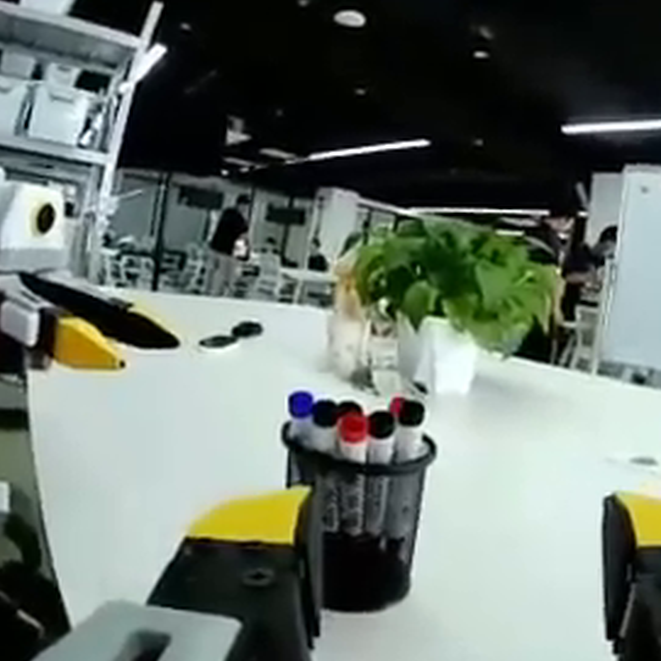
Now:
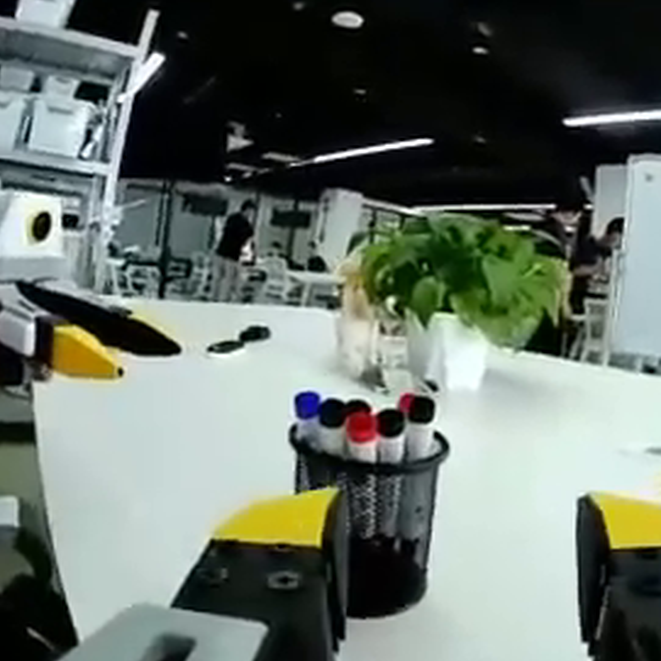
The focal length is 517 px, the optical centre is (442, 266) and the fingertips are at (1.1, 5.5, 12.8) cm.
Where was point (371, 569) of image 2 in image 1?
[351, 567]
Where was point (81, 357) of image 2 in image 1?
[84, 349]
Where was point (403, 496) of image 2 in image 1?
[390, 496]
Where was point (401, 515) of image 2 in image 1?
[387, 515]
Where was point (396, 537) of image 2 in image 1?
[382, 536]
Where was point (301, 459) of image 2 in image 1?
[292, 457]
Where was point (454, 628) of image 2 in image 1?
[439, 626]
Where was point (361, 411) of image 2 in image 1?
[353, 412]
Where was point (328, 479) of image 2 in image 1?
[317, 477]
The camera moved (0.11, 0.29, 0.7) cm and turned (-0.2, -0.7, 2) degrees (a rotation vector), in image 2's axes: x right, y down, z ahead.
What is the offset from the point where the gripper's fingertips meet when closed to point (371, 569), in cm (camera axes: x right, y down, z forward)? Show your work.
In image 1: (351, 567)
Lens distortion: too large to triangulate
Depth ≈ 23.5 cm
Right of the camera ≈ -3.7 cm
Down from the camera ≈ 15.9 cm
From the fingertips = (right, down, depth) − fingertips = (-3.7, 15.9, 23.5) − (1.1, 5.5, 12.8) = (-4.8, 10.4, 10.7) cm
Between the fingers? no
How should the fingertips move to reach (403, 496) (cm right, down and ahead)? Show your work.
In image 1: (390, 496)
Lens distortion: too large to triangulate
Depth ≈ 24.0 cm
Right of the camera ≈ -1.9 cm
Down from the camera ≈ 11.5 cm
From the fingertips = (right, down, depth) − fingertips = (-1.9, 11.5, 24.0) − (1.1, 5.5, 12.8) = (-3.0, 6.0, 11.2) cm
Between the fingers? no
